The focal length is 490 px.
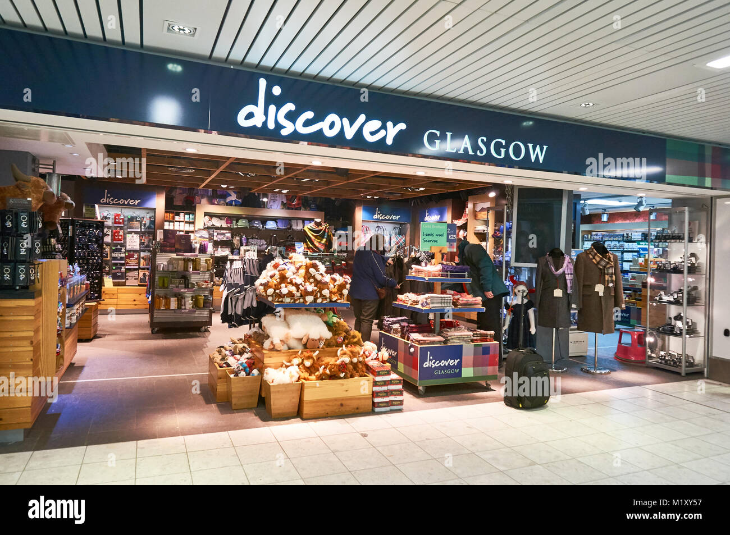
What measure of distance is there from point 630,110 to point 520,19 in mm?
2677

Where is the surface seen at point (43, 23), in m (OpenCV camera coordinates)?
(-2.30, -1.75, 3.49)

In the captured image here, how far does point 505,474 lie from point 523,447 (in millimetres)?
626

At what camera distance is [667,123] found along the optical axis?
18.7 feet

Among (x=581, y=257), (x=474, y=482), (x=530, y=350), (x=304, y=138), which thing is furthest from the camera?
(x=581, y=257)

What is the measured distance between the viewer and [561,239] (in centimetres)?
773

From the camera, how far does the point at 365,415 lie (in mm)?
4996

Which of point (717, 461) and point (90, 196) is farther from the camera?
point (90, 196)

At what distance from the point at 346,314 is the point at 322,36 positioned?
30.0ft

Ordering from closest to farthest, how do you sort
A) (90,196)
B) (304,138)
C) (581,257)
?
(304,138) < (581,257) < (90,196)

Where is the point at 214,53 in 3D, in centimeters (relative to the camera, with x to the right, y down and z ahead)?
(-122, -174, 396)

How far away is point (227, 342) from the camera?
838 cm

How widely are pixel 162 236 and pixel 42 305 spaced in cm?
492

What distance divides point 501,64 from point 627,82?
4.23 feet

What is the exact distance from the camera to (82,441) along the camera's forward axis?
405 cm

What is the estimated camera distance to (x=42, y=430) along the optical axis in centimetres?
428

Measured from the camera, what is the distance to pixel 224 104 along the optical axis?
13.6 ft

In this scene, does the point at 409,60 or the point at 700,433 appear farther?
the point at 700,433

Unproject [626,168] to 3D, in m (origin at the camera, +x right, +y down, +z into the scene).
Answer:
(3.25, -1.23, 6.05)

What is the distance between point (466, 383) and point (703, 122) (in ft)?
13.7

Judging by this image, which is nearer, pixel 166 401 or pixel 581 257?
pixel 166 401

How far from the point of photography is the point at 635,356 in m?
7.90
